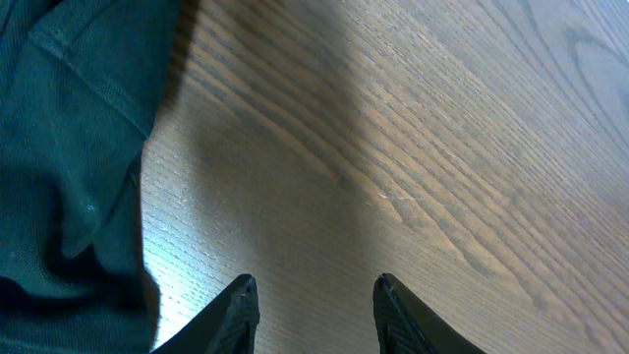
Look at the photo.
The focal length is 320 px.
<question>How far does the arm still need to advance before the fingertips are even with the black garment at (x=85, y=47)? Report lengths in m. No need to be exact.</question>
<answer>Around 0.06 m to go.</answer>
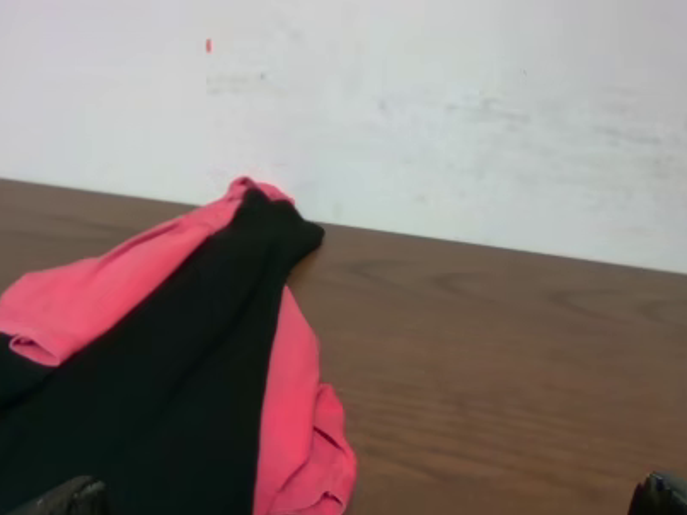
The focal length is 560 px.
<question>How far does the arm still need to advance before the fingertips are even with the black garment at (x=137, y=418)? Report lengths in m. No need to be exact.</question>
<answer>Around 0.17 m to go.</answer>
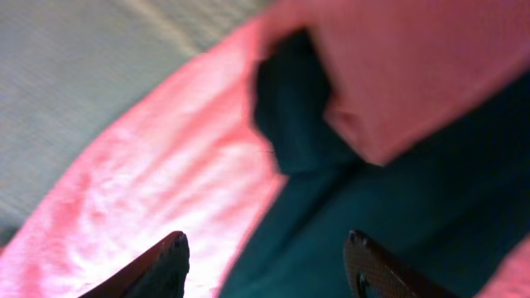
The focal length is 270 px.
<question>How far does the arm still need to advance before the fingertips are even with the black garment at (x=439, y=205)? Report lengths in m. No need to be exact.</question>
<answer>Around 0.05 m to go.</answer>
